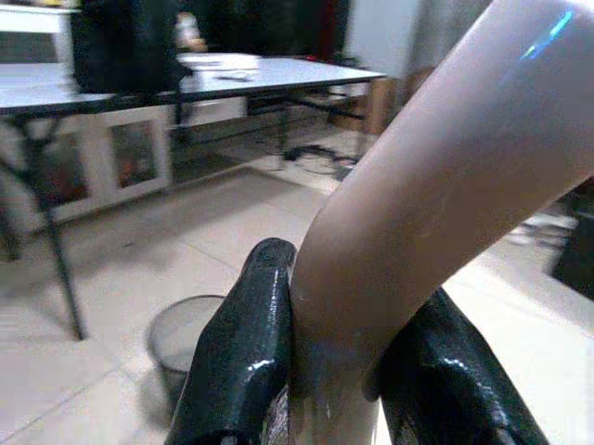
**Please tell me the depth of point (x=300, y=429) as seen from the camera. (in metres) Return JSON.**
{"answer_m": 0.075}

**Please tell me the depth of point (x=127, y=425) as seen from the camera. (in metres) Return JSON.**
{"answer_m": 0.849}

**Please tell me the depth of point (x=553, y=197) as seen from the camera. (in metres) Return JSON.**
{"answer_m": 0.064}

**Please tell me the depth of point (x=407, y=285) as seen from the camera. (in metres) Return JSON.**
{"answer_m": 0.058}

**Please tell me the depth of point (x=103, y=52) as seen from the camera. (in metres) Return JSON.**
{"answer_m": 0.855}

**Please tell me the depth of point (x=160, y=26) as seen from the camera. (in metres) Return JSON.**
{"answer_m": 0.820}

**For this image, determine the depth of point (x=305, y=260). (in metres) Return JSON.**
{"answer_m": 0.064}

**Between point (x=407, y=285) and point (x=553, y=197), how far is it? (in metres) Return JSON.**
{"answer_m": 0.030}

